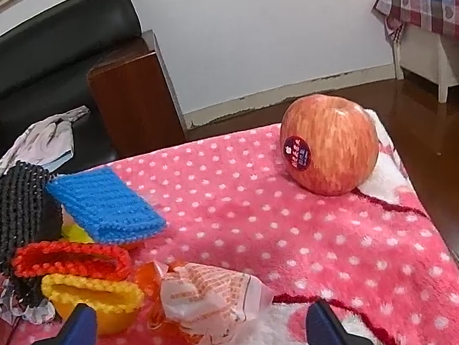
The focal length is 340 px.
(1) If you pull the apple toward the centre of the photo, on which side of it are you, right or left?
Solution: Left
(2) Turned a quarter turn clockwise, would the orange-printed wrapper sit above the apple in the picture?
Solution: Yes
